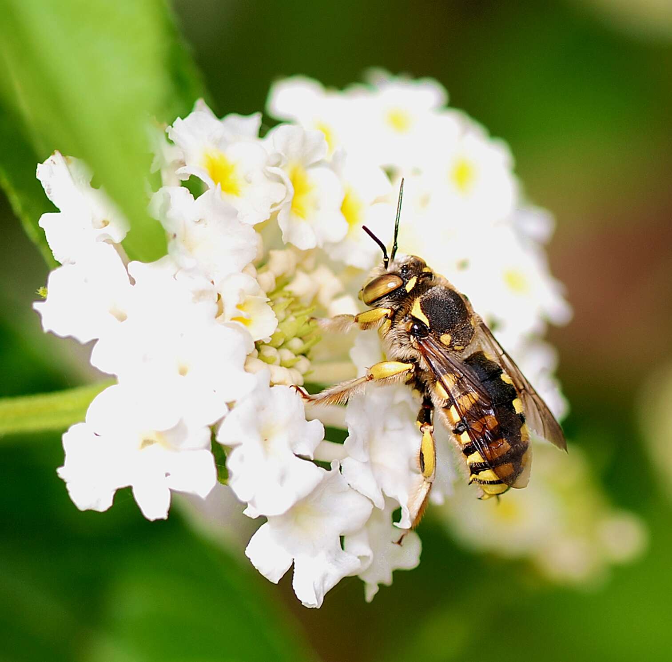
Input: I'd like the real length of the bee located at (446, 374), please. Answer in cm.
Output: ~1.5 centimeters
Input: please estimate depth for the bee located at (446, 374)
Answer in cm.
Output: ~6.7 centimeters
